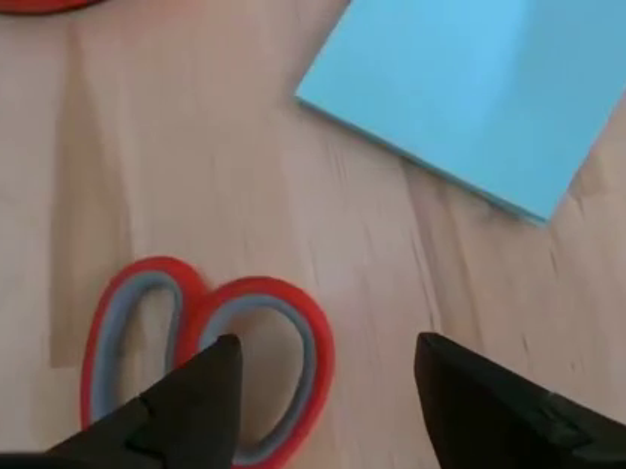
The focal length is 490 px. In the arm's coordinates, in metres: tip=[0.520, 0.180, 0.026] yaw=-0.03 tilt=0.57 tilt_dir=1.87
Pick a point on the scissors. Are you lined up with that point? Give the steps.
Scissors: pixel (207, 307)
Spot straight below the gripper: (344, 353)
Gap right in the picture ≈ -0.035 m
Gap up in the picture ≈ 0.012 m
Picture right, in the arm's axes = (cos(yaw), sin(yaw)) = (cos(-0.03), sin(-0.03)) = (1.000, -0.030)
Picture up, in the arm's axes = (-sin(yaw), cos(yaw)) = (0.030, 1.000)
Move = gap right * picture right + gap up * picture up = -0.035 * (1.000, -0.030) + 0.012 * (0.030, 1.000) = (-0.035, 0.013) m
New position = tip + move = (0.520, 0.180) + (-0.035, 0.013) = (0.485, 0.193) m
Distance to move = sqrt((-0.035)^2 + 0.013^2) = 0.037 m
Lined up (within 0.02 m)? 0.037 >= 0.02, so no
